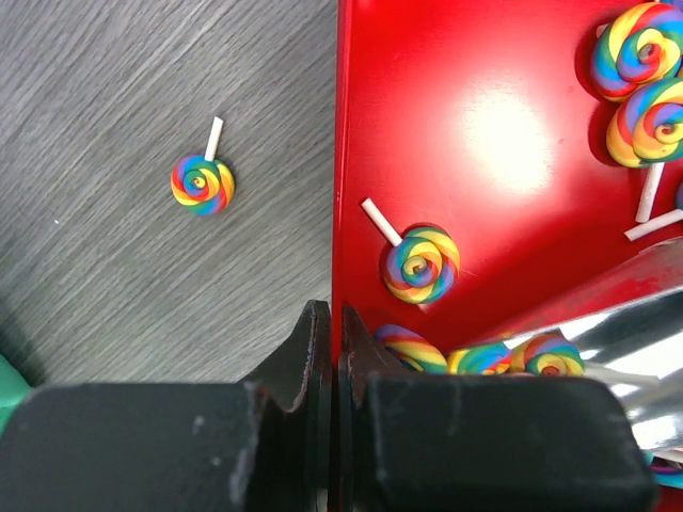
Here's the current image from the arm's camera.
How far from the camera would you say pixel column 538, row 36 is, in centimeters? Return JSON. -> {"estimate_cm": 13.5}
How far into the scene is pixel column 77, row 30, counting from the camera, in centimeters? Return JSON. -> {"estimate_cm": 16.5}
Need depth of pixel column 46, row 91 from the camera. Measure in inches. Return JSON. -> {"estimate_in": 6.9}
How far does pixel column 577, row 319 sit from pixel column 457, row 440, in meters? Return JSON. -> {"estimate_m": 0.133}
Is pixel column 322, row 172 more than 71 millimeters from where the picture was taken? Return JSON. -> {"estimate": true}
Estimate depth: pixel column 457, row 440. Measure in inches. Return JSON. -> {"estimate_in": 1.2}
